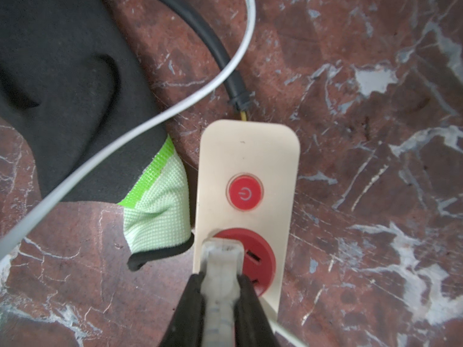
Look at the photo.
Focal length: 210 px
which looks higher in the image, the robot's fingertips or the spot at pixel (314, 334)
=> The robot's fingertips.
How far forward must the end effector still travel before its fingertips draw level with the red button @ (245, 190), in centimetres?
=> Roughly 1.9 centimetres.
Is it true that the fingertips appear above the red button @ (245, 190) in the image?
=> No.
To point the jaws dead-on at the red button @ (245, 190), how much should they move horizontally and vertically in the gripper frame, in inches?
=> Right by 0.5 inches and up by 1.4 inches.
